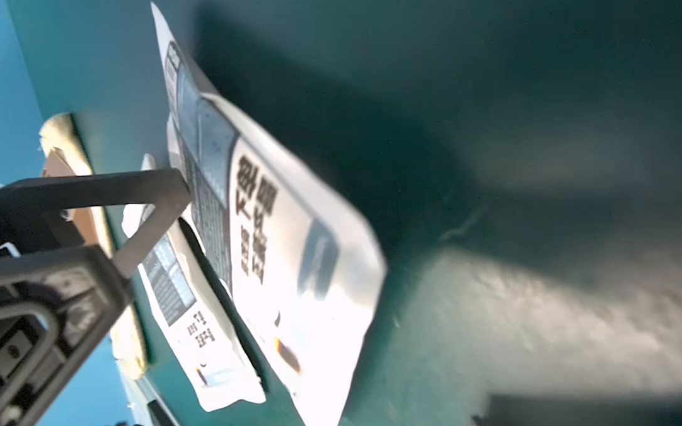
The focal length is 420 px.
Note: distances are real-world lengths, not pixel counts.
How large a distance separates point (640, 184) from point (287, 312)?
0.09 m

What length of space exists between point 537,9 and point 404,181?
0.124 ft

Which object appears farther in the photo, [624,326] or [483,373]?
[483,373]

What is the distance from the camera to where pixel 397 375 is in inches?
4.48

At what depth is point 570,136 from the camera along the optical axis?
0.07m

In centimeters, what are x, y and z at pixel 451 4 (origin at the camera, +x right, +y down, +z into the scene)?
(1.8, -3.4, 7.7)

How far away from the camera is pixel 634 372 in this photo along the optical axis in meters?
0.07

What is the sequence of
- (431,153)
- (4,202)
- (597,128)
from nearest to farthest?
(597,128) < (431,153) < (4,202)

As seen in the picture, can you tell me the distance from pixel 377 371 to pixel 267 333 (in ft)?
0.12

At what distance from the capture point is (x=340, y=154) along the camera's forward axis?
0.11m

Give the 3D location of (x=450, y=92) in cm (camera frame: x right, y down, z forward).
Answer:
(2.0, -2.1, 8.2)

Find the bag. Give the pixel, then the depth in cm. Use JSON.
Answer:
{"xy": [277, 249], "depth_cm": 11.3}

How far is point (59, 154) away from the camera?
358 millimetres

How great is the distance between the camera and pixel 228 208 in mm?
125

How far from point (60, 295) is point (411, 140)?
77 mm

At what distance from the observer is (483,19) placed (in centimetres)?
7.4

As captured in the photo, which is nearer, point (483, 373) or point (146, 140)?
point (483, 373)

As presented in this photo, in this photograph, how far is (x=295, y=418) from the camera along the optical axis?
167mm
